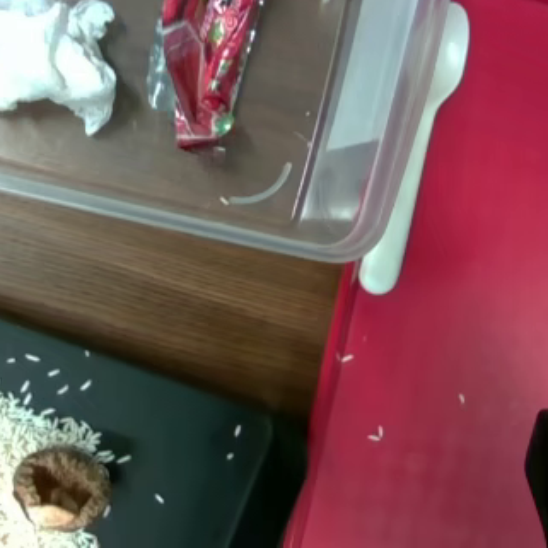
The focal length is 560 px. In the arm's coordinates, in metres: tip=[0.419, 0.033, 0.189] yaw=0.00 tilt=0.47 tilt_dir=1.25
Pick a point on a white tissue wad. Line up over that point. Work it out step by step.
White tissue wad: at (17, 58)
Where the gripper would land: (202, 303)
Gap right in the image ~ -0.083 m
Gap up in the image ~ 0.111 m
Image right, in the arm's axes = (cos(yaw), sin(yaw)) = (cos(0.00), sin(0.00)) = (1.000, 0.000)
Image up, in the arm's axes = (-sin(yaw), cos(yaw)) = (0.000, 1.000)
Move = gap right * image right + gap up * image up = -0.083 * (1.000, 0.000) + 0.111 * (0.000, 1.000) = (-0.083, 0.111) m
New position = tip + move = (0.419, 0.033) + (-0.083, 0.111) = (0.336, 0.144) m
Distance to move = sqrt((-0.083)**2 + 0.111**2) = 0.139 m
Lined up already (within 0.02 m)? 0.139 >= 0.02, so no
